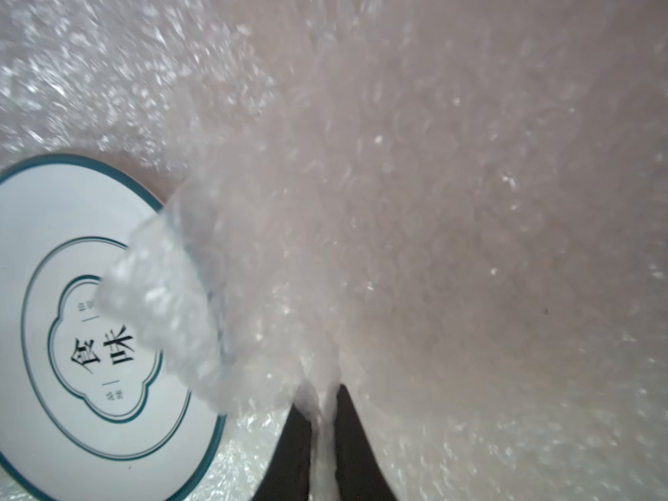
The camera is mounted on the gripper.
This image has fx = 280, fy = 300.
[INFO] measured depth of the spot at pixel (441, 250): 12.3 centimetres
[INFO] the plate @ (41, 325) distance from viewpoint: 14.3 centimetres
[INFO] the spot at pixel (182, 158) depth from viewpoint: 13.0 centimetres
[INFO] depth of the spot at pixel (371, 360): 13.2 centimetres
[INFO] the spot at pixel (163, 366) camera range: 13.8 centimetres
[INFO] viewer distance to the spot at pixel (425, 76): 11.6 centimetres
